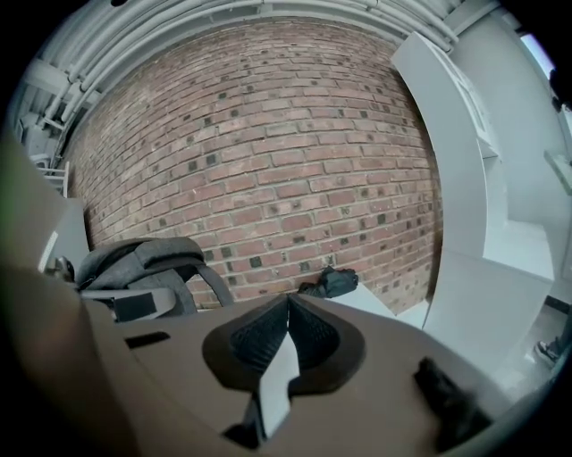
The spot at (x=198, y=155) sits 42.0 cm from the camera.
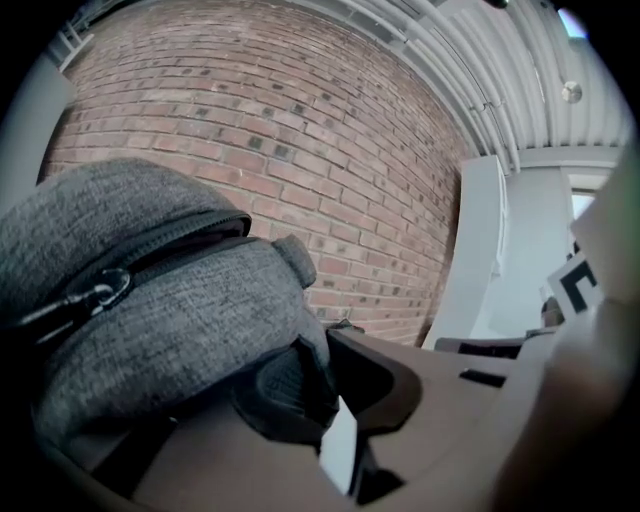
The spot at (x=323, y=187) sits 44.6 cm from the camera.
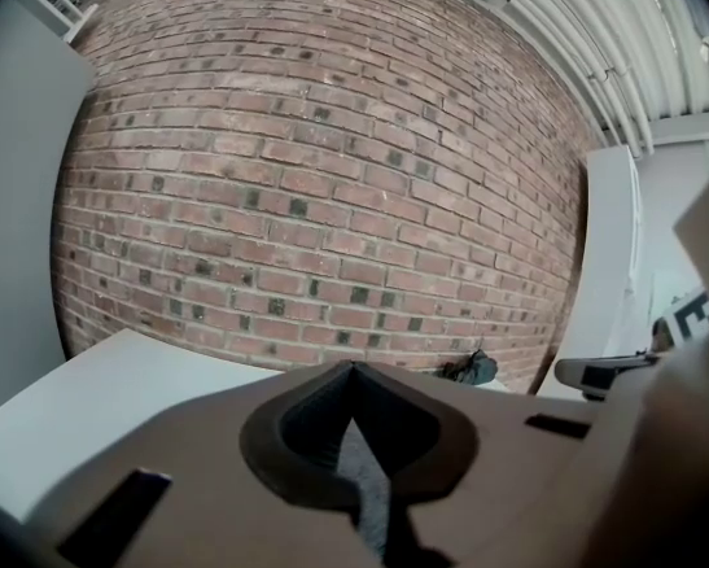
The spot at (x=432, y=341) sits 56.6 cm from the camera.
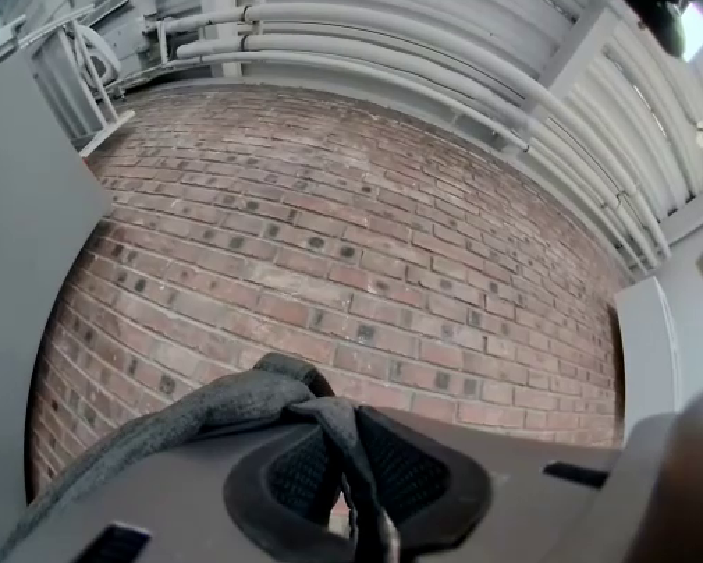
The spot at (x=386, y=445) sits 7.2 cm from the camera.
